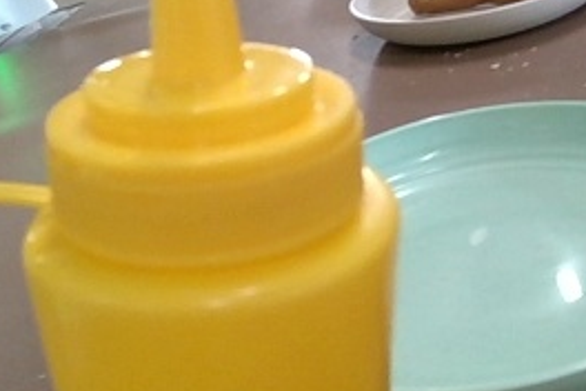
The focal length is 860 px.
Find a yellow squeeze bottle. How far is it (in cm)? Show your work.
Location: (209, 249)
Endpoints: (25, 256), (393, 256)
Size in pixels = 393 - 25 = 368 px
Actual size ≈ 4.0 cm
Depth = focal length · actual size / size in pixels = 860 · 4.0 / 368 = 9.3 cm
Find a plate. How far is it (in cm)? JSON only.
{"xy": [580, 234], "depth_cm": 32.6}
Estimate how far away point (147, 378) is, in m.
0.09
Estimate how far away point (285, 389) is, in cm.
9.1
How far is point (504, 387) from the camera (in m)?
0.23
